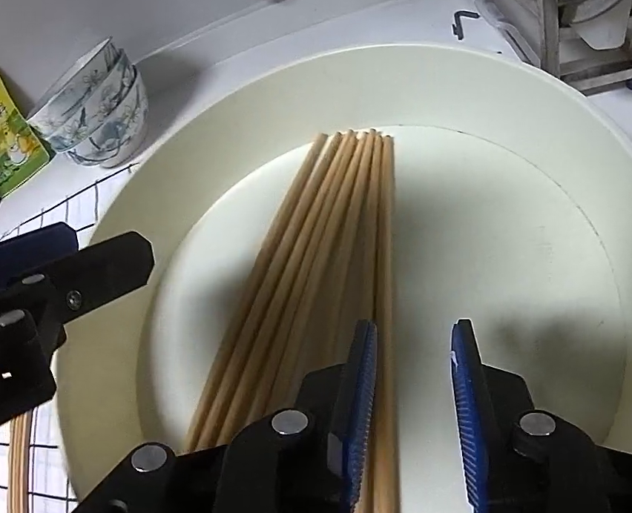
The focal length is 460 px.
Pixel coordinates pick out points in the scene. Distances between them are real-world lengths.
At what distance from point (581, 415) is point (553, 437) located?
4.27 inches

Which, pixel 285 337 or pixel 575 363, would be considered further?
pixel 285 337

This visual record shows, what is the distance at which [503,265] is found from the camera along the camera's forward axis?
20.0 centimetres

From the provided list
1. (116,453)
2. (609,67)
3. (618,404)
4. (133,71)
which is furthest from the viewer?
(133,71)

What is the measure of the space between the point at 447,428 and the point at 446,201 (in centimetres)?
11.6

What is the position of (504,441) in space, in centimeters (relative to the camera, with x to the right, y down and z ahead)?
(3.3, 3.5, 7.5)

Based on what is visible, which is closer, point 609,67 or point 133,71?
point 609,67

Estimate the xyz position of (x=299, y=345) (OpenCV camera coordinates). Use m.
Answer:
(-0.009, 0.042, 0.218)

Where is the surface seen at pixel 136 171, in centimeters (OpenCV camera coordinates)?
(-10.9, -4.8, 25.5)

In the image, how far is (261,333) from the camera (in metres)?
0.23

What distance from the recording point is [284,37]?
43.8 centimetres

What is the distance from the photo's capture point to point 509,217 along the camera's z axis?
0.21 metres

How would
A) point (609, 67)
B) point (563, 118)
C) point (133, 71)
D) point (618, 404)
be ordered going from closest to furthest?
point (618, 404) < point (563, 118) < point (609, 67) < point (133, 71)

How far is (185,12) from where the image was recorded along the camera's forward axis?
16.49 inches

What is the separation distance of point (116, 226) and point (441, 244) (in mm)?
185

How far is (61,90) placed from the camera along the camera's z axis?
33.3 centimetres

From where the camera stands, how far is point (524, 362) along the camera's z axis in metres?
0.17

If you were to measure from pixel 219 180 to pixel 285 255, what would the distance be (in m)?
0.08

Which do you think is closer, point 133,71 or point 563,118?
point 563,118

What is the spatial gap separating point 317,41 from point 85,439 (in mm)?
386

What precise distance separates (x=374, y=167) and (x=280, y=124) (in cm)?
6.9

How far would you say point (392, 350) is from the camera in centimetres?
20.0

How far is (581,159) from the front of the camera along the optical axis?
17.8cm
